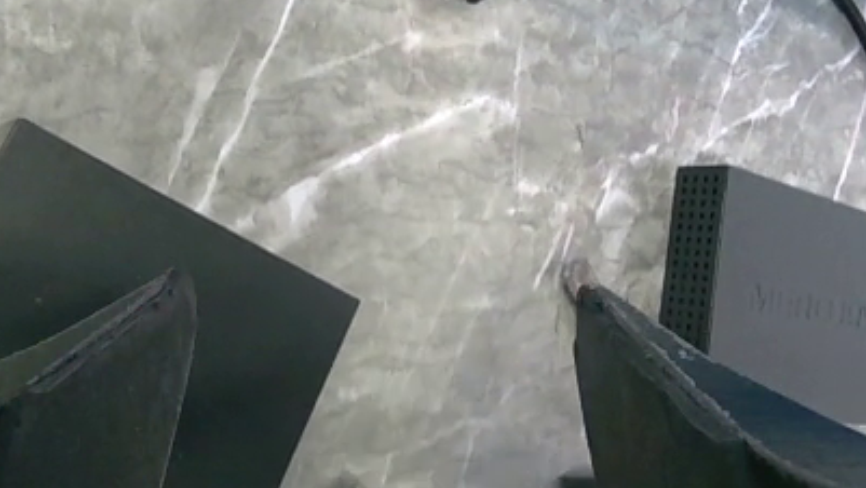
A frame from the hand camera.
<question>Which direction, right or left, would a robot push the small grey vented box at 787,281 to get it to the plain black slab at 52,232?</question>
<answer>left</answer>
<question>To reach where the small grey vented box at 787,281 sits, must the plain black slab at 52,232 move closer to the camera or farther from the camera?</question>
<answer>farther</answer>
